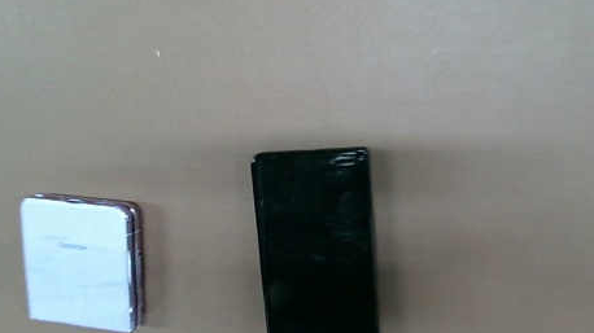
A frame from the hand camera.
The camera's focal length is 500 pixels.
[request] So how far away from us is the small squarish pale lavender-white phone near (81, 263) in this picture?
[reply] Estimated at 12.7 inches.
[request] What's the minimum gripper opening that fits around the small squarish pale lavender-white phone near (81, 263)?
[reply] It's about 3.1 inches across.
